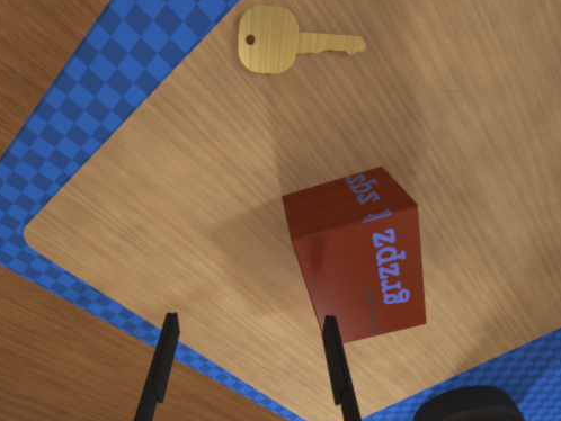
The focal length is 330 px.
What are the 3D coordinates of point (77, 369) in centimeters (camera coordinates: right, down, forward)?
(-90.8, 71.0, 139.9)

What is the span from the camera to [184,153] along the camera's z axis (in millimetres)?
161

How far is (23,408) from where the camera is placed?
1506 millimetres

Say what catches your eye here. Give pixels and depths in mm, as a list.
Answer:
- box (359, 253): 149 mm
- key (284, 39): 138 mm

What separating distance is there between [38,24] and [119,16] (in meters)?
0.893

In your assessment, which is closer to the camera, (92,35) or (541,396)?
(92,35)

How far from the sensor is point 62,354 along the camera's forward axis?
134.0 centimetres

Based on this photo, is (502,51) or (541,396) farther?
(541,396)

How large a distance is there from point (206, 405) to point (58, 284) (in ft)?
5.648

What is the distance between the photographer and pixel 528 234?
0.686 feet

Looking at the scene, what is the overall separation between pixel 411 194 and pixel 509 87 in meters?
0.065

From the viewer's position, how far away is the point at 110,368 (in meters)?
1.414

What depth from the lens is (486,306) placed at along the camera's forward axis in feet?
0.785

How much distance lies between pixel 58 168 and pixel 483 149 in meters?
0.219

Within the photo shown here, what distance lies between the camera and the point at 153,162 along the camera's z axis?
162 millimetres

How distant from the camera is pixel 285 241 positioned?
19.4 cm

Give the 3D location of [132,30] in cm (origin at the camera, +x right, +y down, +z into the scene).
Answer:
(-6.2, -7.5, 13.4)
